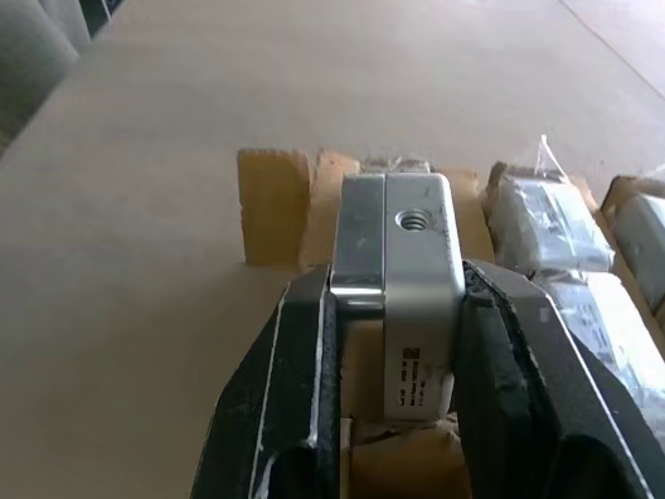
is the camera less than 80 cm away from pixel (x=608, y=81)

yes

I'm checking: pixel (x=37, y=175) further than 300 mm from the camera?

no

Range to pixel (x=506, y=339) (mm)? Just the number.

68

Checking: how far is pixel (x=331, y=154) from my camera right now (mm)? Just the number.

153

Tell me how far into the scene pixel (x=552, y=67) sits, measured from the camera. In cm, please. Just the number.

33.7

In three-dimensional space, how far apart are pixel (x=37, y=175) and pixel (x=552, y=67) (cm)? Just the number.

32.0

